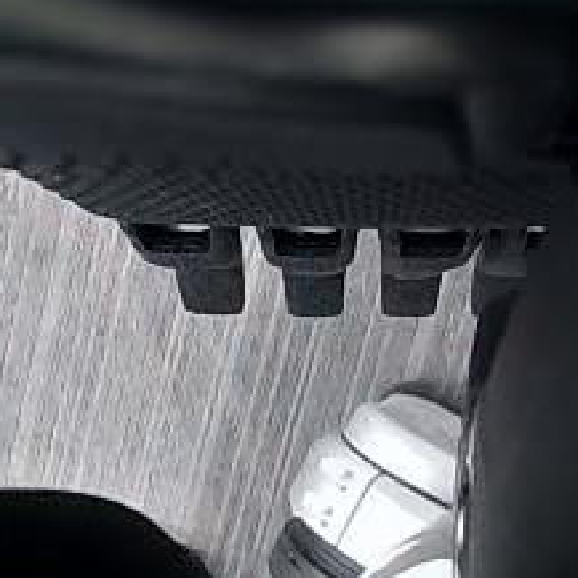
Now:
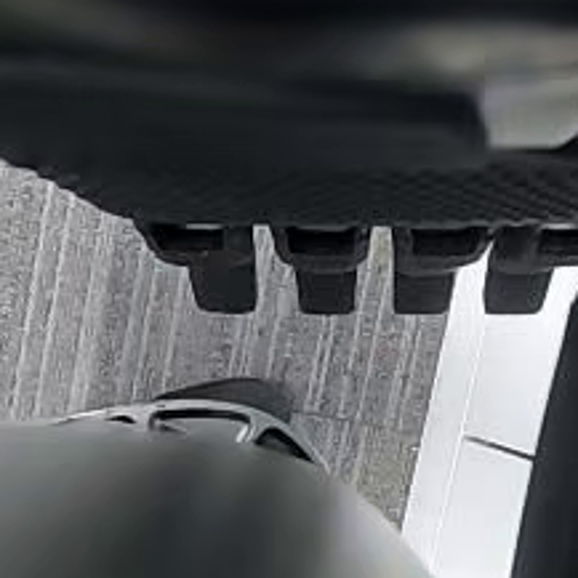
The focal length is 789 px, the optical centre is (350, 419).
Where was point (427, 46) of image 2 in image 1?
moved
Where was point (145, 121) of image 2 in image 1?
on the gripper
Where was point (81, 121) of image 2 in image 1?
on the gripper
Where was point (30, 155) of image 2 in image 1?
on the gripper
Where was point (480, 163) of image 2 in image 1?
on the gripper
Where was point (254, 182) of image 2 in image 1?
on the gripper
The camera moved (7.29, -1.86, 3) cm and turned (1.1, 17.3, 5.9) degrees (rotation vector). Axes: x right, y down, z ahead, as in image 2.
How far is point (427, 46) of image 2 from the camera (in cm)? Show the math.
Match in image 1: it moved, so can't triangulate
Depth ≈ 5.0 cm
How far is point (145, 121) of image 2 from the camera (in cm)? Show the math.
Match in image 1: it moves with the camera, so can't triangulate
Depth ≈ 6.1 cm
